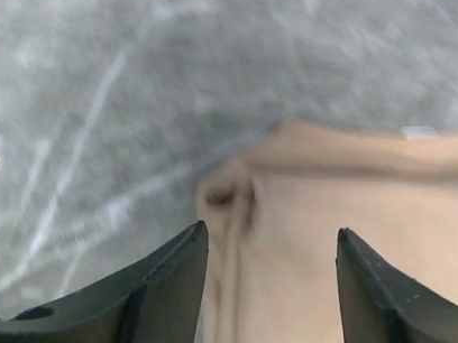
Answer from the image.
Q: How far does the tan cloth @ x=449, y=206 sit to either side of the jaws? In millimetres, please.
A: 104 millimetres to the right
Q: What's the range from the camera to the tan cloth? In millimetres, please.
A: 270 millimetres
